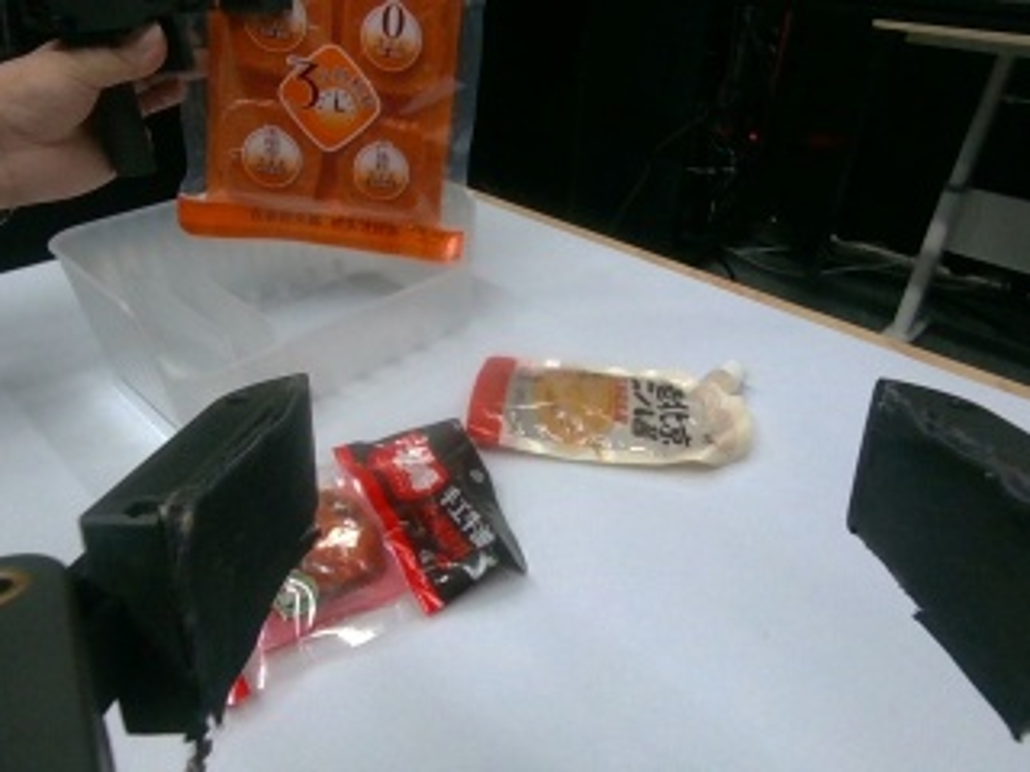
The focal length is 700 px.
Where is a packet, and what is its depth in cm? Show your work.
Location: (555, 410)
Edges: (471, 408), (748, 416)
Size in pixels = sqrt((748 - 471)^2 + (416 - 408)^2) = 277 px
Real size ≈ 16.1 cm
Depth = focal length * real size / size in pixels = 700 * 16.1 / 277 = 40.7 cm
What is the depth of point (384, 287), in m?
0.554
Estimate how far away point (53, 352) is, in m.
0.468
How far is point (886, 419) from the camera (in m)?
0.086
